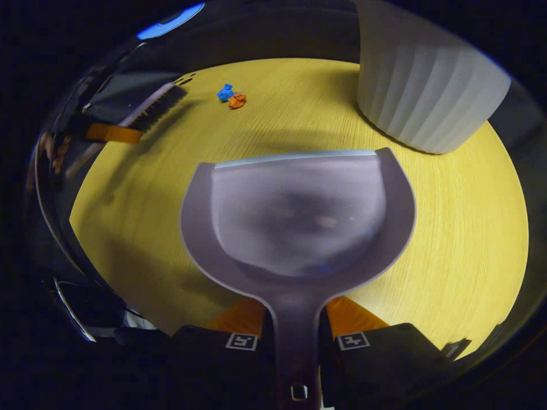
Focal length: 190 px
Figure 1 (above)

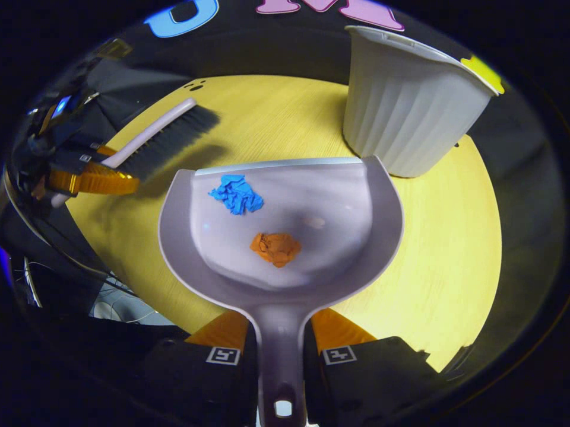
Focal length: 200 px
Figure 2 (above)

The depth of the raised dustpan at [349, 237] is 15.4 cm.
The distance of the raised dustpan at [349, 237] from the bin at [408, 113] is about 17.4 cm.
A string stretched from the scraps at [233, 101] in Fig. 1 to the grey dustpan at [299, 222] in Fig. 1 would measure 24.7 cm.
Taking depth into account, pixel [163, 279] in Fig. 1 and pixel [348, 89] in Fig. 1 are 42.9 cm apart.
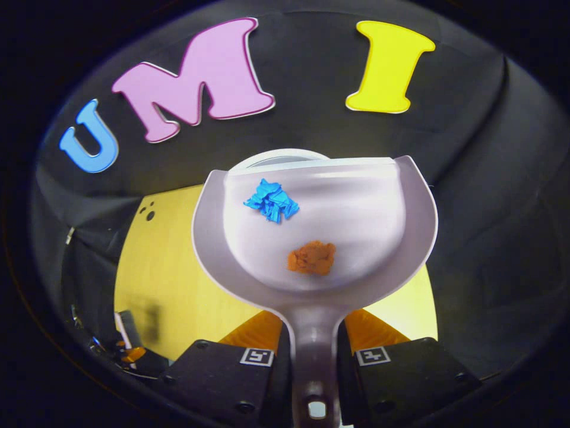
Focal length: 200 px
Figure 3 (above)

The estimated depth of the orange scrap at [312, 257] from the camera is 14.7 cm.
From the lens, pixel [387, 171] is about 15.1 cm away.
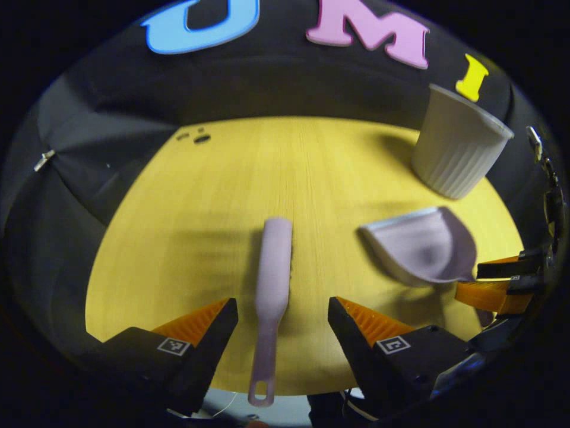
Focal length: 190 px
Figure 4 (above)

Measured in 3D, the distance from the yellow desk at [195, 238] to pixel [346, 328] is 25.8 cm.
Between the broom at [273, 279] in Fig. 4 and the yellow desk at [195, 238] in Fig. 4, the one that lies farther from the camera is the yellow desk.
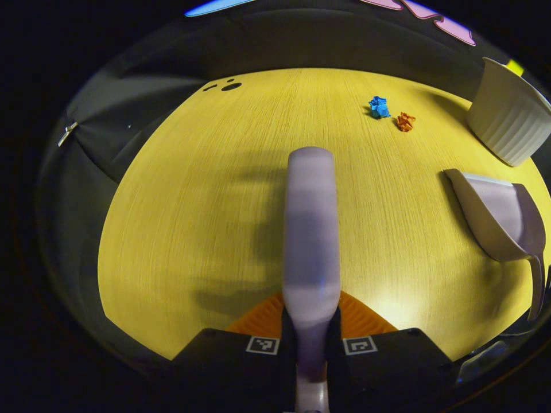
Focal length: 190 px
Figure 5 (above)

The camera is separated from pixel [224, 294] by 14.5 cm.
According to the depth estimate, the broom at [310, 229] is 10.9 cm from the camera.
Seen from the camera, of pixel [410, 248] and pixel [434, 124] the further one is pixel [434, 124].
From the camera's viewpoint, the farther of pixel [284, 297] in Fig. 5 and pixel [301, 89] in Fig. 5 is pixel [301, 89] in Fig. 5.
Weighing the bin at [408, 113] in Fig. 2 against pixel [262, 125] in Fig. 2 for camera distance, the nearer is the bin at [408, 113] in Fig. 2.
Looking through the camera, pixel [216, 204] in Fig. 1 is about 17.5 cm away.
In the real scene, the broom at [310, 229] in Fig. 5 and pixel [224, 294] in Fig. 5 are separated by 10.8 cm, point to point.
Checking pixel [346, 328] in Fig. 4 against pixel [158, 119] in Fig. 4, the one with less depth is pixel [346, 328] in Fig. 4.
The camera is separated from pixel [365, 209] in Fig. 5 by 16.0 cm.
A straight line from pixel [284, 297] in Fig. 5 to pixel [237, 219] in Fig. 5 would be 10.1 cm long.
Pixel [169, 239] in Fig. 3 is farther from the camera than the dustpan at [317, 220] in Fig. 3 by 41.4 cm.
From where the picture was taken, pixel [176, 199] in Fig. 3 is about 69.1 cm away.
